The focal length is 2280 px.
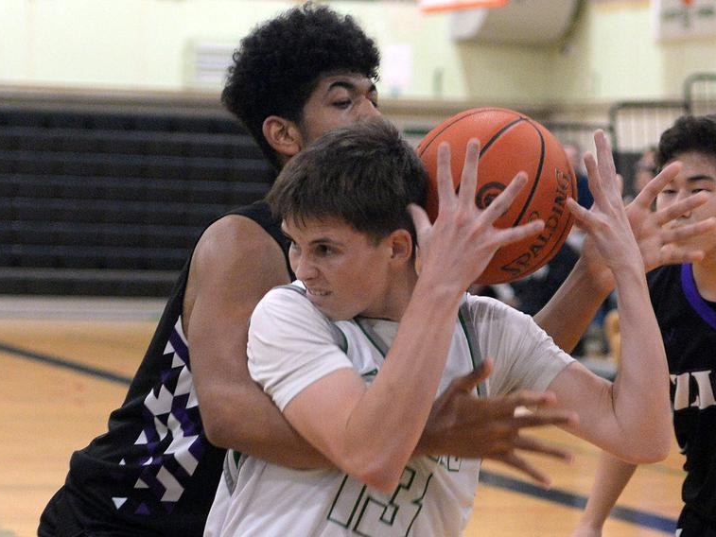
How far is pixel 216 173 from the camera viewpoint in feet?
90.4

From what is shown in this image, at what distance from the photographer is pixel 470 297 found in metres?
3.93

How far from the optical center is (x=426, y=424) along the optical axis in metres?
3.31

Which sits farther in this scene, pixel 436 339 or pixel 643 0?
pixel 643 0

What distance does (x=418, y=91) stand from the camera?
101 feet

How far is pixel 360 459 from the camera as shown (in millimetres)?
3143

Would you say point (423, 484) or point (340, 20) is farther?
point (340, 20)

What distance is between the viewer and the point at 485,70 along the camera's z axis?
31217 millimetres

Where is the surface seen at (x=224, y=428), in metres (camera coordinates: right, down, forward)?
(-0.21, 0.26, 3.64)

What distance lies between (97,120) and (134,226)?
1933mm

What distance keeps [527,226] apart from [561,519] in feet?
20.9

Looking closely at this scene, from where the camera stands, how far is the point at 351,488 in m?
3.50

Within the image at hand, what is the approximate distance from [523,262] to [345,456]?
755 mm

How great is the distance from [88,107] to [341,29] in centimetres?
2495

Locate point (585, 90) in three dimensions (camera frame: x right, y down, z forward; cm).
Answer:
(302, -236, 3017)

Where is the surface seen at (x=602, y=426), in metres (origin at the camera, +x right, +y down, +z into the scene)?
(0.39, 0.25, 3.63)

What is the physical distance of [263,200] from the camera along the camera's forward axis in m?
4.15

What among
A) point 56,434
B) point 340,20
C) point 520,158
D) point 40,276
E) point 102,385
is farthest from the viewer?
point 40,276

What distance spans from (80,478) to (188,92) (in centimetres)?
2519

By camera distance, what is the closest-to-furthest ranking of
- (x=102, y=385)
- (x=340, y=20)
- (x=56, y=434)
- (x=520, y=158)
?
(x=520, y=158) < (x=340, y=20) < (x=56, y=434) < (x=102, y=385)

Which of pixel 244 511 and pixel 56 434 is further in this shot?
pixel 56 434

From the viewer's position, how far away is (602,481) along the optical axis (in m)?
6.28

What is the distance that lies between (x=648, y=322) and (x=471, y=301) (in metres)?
0.40
